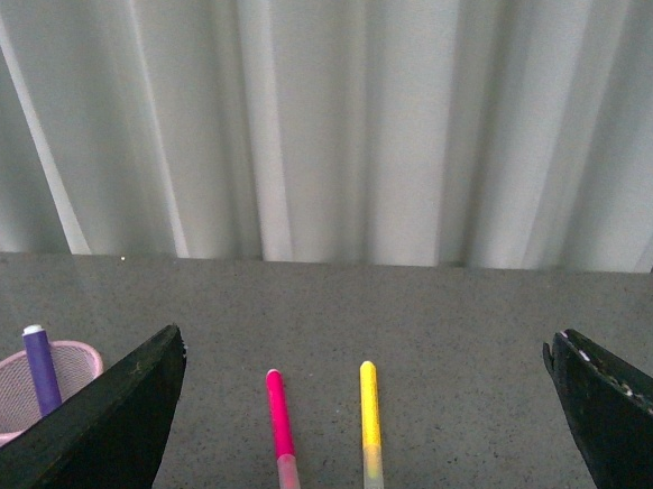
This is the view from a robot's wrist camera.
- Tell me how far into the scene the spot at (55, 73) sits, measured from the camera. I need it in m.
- 0.535 meters.
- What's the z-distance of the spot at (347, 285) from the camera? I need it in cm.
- 60.6 centimeters.
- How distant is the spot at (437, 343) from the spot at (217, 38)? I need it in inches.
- 17.4 inches.
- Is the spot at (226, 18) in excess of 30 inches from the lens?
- No.
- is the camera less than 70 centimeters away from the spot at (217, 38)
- Yes.
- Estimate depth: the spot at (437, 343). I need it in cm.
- 50.6 centimeters.
